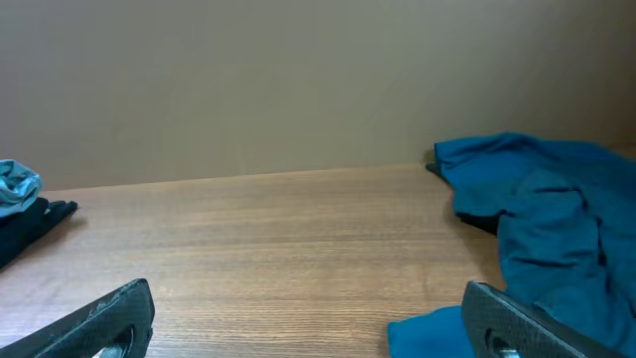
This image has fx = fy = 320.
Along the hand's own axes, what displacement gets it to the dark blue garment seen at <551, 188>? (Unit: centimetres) Right: 28.4 cm, down: 10.1 cm and forward: 27.7 cm.
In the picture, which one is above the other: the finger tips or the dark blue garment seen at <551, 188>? The dark blue garment seen at <551, 188>.
